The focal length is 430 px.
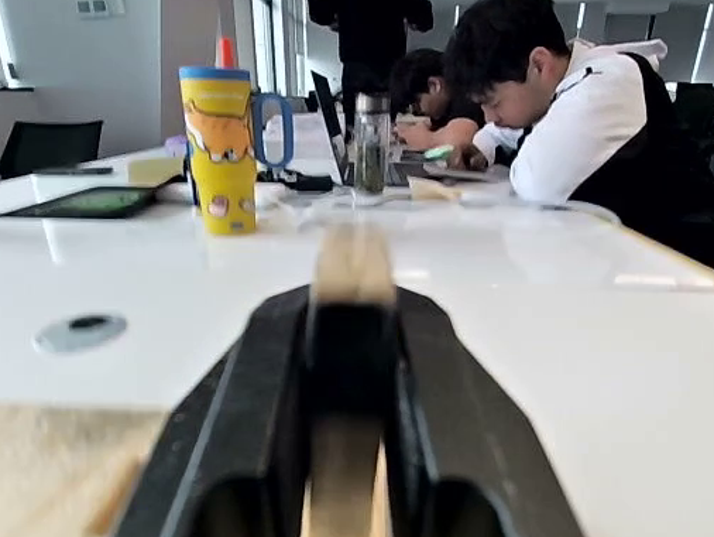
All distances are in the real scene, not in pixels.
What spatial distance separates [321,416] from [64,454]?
0.391 ft

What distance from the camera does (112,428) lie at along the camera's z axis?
0.148 metres

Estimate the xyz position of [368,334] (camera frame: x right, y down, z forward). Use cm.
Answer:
(0.2, 1.1, 7.0)

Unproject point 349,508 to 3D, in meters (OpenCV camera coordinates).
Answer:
(-0.001, 0.045, 0.079)

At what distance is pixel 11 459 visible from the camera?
136 millimetres

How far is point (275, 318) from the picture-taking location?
3.09 inches

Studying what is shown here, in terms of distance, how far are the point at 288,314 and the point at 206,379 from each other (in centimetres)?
1.9

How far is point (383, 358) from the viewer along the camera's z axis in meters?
0.070

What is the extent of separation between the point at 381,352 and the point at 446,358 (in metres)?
0.010

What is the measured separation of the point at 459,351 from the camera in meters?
0.072

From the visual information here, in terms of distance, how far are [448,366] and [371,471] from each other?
0.025m

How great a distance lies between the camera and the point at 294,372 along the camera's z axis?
0.226 feet

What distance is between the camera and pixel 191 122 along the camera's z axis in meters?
0.365

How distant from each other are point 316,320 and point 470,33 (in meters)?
0.903

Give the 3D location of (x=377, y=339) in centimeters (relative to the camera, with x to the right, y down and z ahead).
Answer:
(0.3, 1.2, 7.0)

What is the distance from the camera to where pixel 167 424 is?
0.060m

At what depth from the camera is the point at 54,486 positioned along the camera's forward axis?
127mm

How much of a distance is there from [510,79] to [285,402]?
889mm
